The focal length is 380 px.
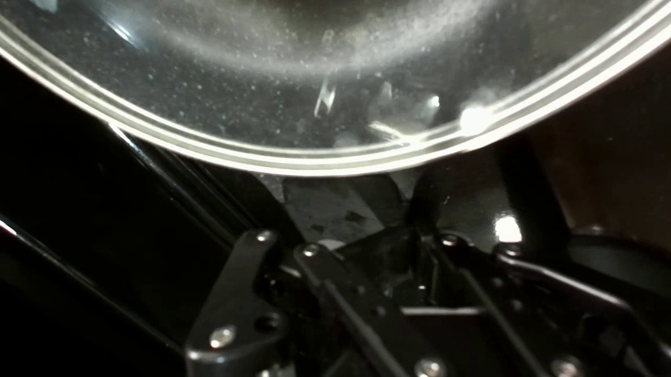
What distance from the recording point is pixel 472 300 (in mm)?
105

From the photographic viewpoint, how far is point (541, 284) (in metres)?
0.116

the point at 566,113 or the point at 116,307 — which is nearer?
the point at 566,113

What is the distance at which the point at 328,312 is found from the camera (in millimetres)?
101

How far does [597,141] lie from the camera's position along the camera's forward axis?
17.9 centimetres

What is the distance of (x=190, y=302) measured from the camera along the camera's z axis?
10.59 inches

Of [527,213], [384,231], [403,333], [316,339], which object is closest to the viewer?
[403,333]

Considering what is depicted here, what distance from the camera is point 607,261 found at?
208mm

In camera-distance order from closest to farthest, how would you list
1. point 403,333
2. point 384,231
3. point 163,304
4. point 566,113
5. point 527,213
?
point 403,333
point 384,231
point 566,113
point 527,213
point 163,304

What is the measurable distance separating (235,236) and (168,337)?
0.257 feet

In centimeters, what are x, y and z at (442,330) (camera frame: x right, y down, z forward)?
(2.1, 2.8, 7.7)

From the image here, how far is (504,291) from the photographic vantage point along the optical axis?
0.094m

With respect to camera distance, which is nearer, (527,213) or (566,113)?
(566,113)

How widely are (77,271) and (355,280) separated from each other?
0.208 m

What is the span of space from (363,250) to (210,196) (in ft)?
0.600

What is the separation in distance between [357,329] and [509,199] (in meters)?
0.153

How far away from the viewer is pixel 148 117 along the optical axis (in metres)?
0.143

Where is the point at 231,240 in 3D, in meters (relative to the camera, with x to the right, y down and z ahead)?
(-0.079, 0.038, 0.285)

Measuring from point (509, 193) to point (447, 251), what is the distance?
0.098 m

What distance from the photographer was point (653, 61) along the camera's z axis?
0.495 ft

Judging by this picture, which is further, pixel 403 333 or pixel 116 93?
pixel 116 93

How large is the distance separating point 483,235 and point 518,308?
5.79 inches

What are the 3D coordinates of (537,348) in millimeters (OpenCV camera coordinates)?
(38, 31, 74)
